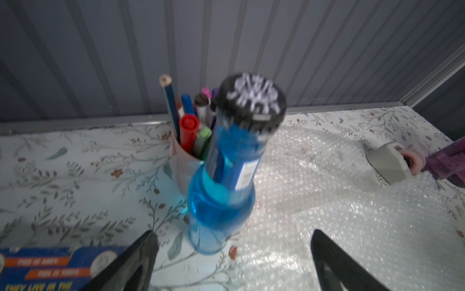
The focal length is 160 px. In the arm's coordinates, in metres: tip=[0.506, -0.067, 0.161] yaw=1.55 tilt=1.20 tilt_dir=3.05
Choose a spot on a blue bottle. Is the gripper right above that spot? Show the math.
Blue bottle: at (251, 107)
Spot straight below the gripper: (212, 269)
Offset right in the image ~ -0.006 m (as if seen from straight overhead; perspective puts the point's pixel right of the landing spot)
Offset up in the image ~ 0.020 m
Image right, in the arm's axes = (cos(yaw), sin(yaw)) = (cos(1.55), sin(1.55)) = (0.021, 1.000)
Image up, in the arm's axes = (-sin(yaw), cos(yaw)) = (-1.000, 0.021)
Move = offset right * image right + offset up * image up = -0.006 * (0.021, 1.000) + 0.020 * (-1.000, 0.021) = (-0.020, -0.006) m
Target = tip + move = (0.506, -0.067) + (-0.020, -0.006) = (0.486, -0.073) m
Length of the move = sqrt((-0.020)**2 + (-0.006)**2) = 0.021 m
Lined up (within 0.02 m)? 0.021 >= 0.02, so no
